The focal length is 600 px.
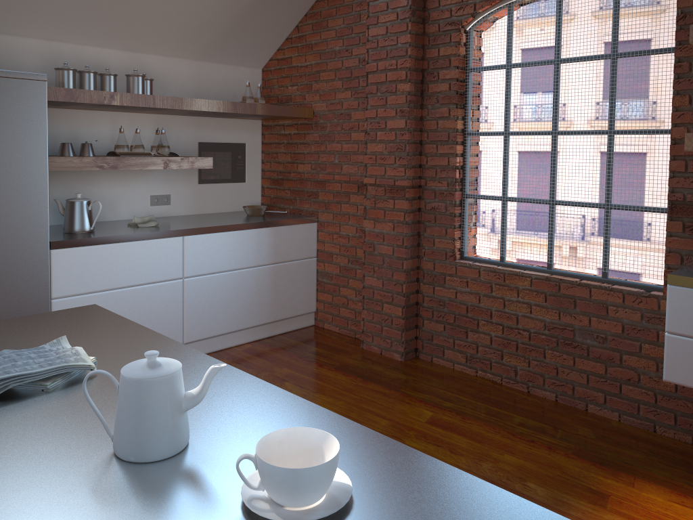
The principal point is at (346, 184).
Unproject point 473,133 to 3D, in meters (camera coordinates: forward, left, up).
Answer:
(3.75, -0.80, 0.32)

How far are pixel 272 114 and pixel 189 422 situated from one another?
3.46m

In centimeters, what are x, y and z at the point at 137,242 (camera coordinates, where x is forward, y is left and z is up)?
(361, 126, -35)

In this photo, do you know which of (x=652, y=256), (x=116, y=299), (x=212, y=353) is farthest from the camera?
(x=652, y=256)

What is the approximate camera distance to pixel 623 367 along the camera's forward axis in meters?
3.08

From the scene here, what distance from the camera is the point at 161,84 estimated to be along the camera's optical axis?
4.43 meters

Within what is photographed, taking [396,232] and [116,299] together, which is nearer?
[116,299]

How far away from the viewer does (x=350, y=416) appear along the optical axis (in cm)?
311

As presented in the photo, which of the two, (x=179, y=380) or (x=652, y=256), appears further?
(x=652, y=256)

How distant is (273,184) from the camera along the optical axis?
16.5ft

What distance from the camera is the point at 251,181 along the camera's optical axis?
5069mm

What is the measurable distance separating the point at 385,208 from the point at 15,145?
7.25ft

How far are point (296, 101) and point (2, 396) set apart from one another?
3.82 meters

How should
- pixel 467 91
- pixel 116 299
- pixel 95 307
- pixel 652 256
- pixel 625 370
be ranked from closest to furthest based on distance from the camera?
1. pixel 95 307
2. pixel 625 370
3. pixel 116 299
4. pixel 467 91
5. pixel 652 256

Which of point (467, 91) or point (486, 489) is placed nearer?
point (486, 489)

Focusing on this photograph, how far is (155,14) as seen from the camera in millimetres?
4037

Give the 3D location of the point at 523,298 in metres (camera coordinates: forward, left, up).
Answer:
(3.46, -1.03, -0.66)

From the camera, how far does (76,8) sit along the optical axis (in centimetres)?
372

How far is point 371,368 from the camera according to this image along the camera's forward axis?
149 inches

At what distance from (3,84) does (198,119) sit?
174 centimetres

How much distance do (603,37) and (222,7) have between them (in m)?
4.29

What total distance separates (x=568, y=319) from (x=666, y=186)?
11.9 feet

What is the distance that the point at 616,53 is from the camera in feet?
10.3
